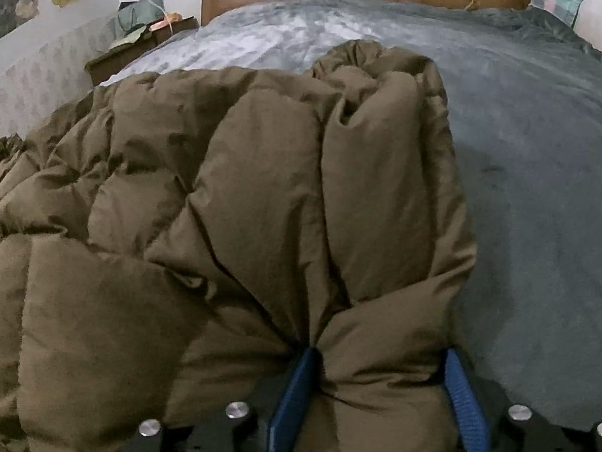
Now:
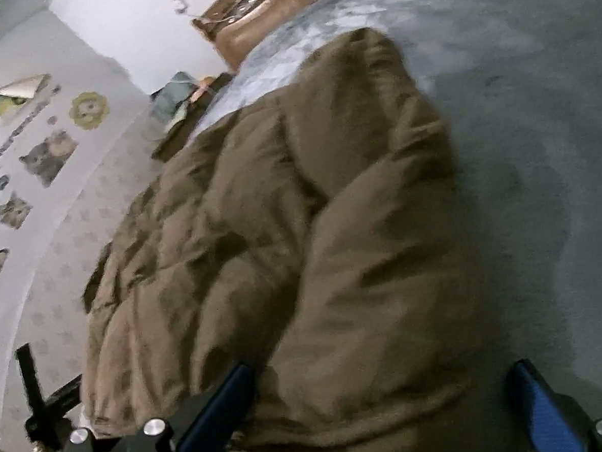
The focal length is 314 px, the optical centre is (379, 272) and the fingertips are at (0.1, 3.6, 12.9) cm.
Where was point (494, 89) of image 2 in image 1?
[492, 179]
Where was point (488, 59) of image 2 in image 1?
[490, 146]
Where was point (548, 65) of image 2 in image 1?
[547, 181]
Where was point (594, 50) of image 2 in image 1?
[589, 185]
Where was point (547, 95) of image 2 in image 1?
[544, 214]
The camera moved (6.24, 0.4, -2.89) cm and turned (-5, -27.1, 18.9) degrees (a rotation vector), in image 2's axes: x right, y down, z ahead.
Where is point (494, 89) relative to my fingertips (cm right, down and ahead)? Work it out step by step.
In image 1: (492, 179)
Lens distortion: significant, but it mostly cancels in the depth
Without the rotation = (492, 179) rotated by (5, 27.1, -18.9) degrees = (656, 35)
Shift in x = 656 - 494 = 162 px
Pixels from centre = 656 - 379 = 277 px
Depth = (focal length * move right - pixels from centre * move ahead) / shift = (314 * 6.24 - 277 * (-2.89)) / 162 = (1959.36 - (-800.53)) / 162 = 2759.89 / 162 = 17.0 cm
Right of the camera: about 7.5 cm
Down from the camera: about -12.0 cm
Offset = (right, down, depth) - fingertips = (7.5, -12.0, 17.0) - (0.1, 3.6, 12.9) = (7.4, -15.6, 4.1) cm
If I closed now, would that point be between the fingertips? no
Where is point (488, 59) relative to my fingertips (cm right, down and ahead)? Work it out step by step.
In image 1: (490, 146)
Lens distortion: too large to triangulate
Estimated depth: about 20.1 cm
Right of the camera: about 8.9 cm
Down from the camera: about -17.3 cm
Offset = (right, down, depth) - fingertips = (8.9, -17.3, 20.1) - (0.1, 3.6, 12.9) = (8.8, -20.9, 7.2) cm
If I closed now, would that point be between the fingertips? no
